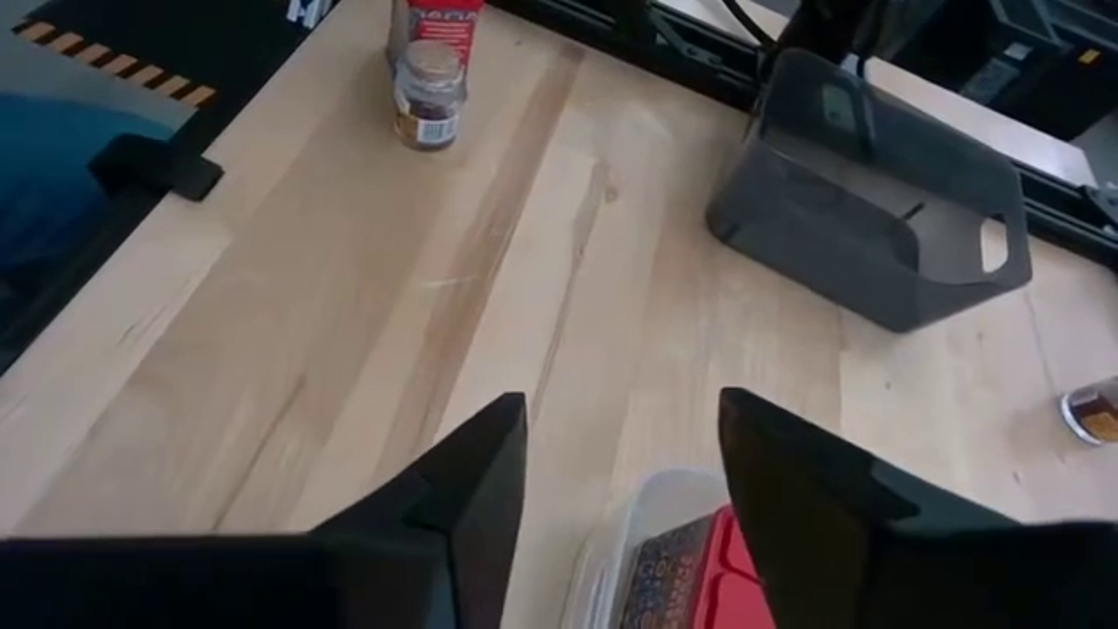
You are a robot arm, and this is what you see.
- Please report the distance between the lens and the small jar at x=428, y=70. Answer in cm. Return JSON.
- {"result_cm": 32.6}
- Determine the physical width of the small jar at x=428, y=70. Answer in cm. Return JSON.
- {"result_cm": 4.2}
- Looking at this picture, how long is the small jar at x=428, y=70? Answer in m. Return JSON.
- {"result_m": 0.064}
